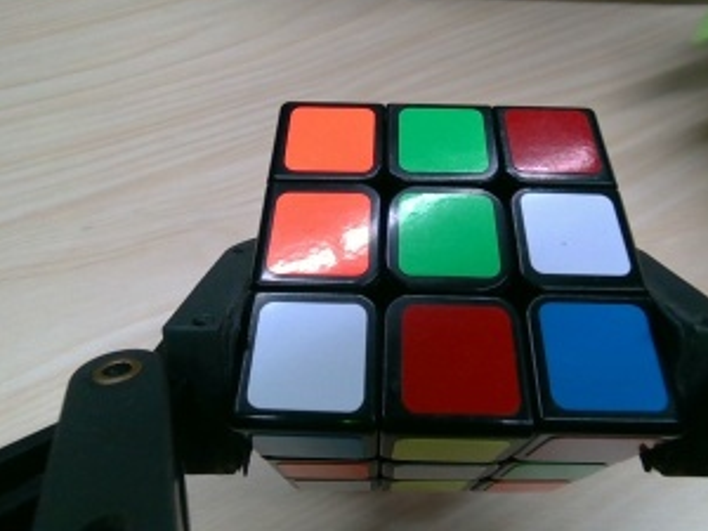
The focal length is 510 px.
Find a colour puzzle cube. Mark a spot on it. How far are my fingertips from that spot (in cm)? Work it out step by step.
Where the fingertips would meet: pixel (428, 282), depth ~ 11.4 cm
Colour puzzle cube: pixel (456, 369), depth ~ 6.0 cm
Ahead = object depth - fingertip depth = 6.0 - 11.4 = -5.4 cm
Right of the fingertips ~ -0.1 cm
Down from the fingertips ~ 0.7 cm
Total distance = sqrt(ahead**2 + right**2 + down**2) = sqrt((-5.4)**2 + (-0.1)**2 + 0.7**2) = 5.4 cm
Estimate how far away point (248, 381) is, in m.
0.060
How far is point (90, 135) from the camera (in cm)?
20.5
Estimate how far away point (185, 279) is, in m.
0.167
